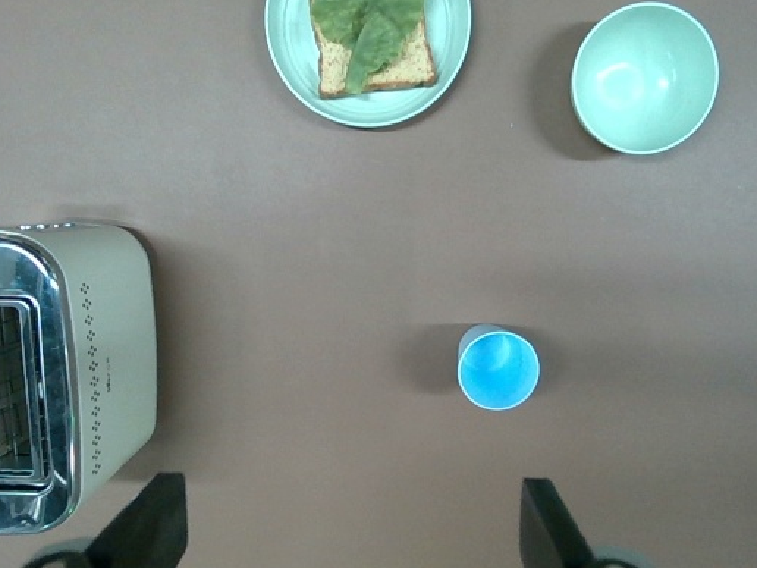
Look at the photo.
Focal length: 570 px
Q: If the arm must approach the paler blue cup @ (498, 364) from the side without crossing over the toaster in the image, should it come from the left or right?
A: Right
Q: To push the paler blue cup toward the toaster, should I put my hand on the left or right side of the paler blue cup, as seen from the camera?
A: Right
